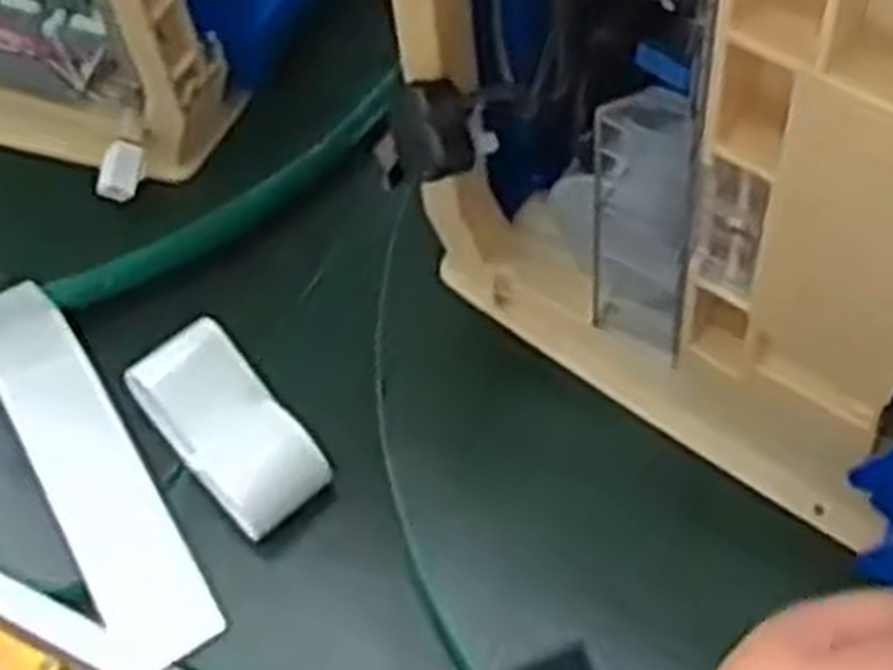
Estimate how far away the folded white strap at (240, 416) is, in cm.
67.9
